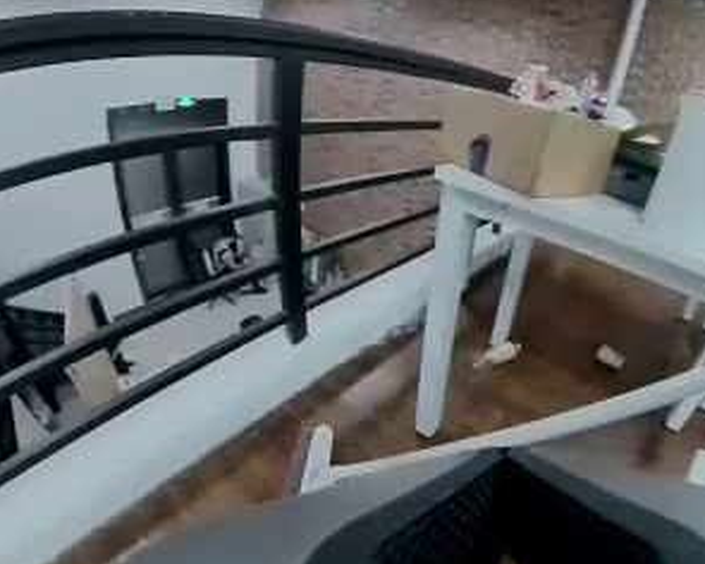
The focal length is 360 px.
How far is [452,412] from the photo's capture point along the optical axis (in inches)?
41.82

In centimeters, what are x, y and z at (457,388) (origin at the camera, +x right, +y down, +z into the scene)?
(33.2, 36.0, 114.4)

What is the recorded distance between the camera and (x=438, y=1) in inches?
129.37

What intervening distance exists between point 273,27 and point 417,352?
107.5 cm

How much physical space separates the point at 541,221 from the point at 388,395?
804 millimetres

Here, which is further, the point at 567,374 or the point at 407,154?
the point at 407,154

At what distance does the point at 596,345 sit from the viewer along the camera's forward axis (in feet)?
4.172

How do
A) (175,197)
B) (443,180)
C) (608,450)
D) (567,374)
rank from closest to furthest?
(443,180) < (608,450) < (567,374) < (175,197)

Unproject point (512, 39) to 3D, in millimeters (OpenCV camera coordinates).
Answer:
(1376, -2410, 2864)

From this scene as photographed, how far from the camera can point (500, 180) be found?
1.724 feet

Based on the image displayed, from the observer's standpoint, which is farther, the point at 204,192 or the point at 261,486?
the point at 204,192

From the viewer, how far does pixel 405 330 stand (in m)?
1.421

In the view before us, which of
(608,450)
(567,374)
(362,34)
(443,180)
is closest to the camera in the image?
(443,180)

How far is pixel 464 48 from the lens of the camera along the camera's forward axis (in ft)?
10.715

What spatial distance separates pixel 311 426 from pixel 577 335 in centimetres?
113.0

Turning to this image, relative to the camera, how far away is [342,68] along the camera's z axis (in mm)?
4551

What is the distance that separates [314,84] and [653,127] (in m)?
5.335

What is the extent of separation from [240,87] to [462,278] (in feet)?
20.936

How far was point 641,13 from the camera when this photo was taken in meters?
1.857

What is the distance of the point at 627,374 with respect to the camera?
110.8 cm

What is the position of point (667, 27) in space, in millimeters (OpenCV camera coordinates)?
(2362, -2191, 1784)

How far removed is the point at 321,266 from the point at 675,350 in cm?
494.5

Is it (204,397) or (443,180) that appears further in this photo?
(204,397)
